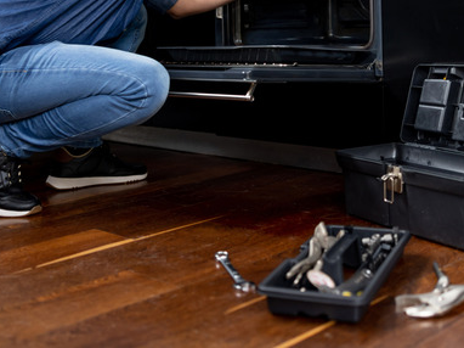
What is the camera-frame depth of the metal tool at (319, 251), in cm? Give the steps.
Opposite edges: (323, 222), (312, 285)
Actual size across the view ≈ 11.0 cm
Size in the image = √((323 - 312)² + (285 - 222)²) = 64 px
Focal length ≈ 730 px
Distance from the camera = focal length × actual size / size in the image = 730 × 11.0 / 64 = 125.5 cm
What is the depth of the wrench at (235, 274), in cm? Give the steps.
Opposite edges: (216, 252), (249, 292)
Actual size across the view ≈ 9.1 cm
Size in the image = √((249 - 216)² + (292 - 252)²) = 52 px
Distance from the camera = focal length × actual size / size in the image = 730 × 9.1 / 52 = 127.8 cm
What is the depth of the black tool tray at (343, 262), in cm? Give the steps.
Opposite edges: (258, 290), (410, 235)
Actual size across the view ≈ 24.5 cm
Size in the image = √((410 - 258)² + (290 - 235)²) = 162 px
Distance from the camera = focal length × actual size / size in the image = 730 × 24.5 / 162 = 110.4 cm
